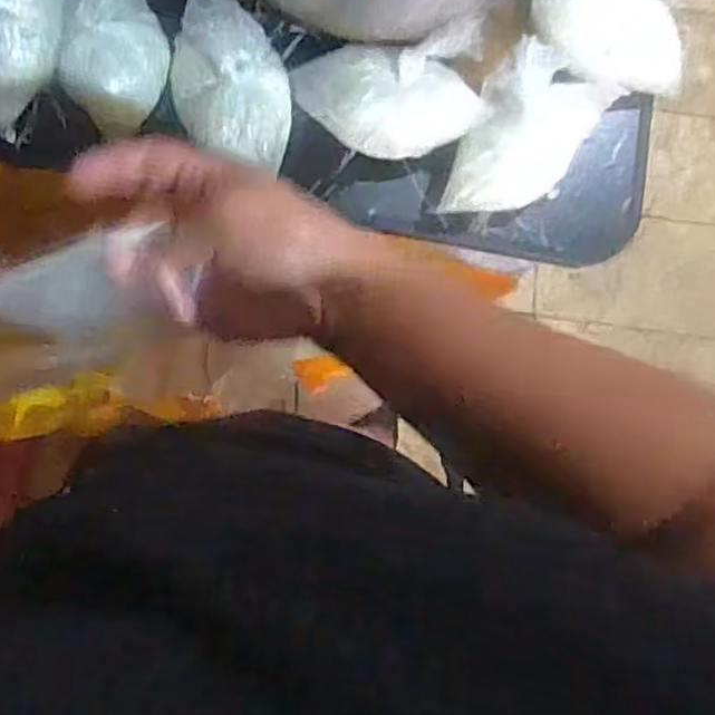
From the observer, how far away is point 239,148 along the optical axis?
20.31 inches

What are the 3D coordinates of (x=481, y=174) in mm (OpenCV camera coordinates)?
(81, -136, 562)

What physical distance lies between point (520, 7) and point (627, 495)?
1.415 feet

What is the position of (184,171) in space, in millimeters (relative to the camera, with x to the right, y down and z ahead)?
(-83, -88, 332)

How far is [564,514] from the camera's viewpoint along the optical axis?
31.5 cm

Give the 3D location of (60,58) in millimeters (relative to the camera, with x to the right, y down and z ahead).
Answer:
(-219, -221, 500)

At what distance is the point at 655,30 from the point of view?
0.59 m

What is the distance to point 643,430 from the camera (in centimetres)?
32.0

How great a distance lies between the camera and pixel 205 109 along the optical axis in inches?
20.32

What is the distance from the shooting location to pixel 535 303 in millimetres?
1321

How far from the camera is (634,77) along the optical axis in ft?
1.97

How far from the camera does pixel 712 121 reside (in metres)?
1.41

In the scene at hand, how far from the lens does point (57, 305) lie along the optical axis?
0.32 meters

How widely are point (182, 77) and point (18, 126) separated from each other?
0.13m
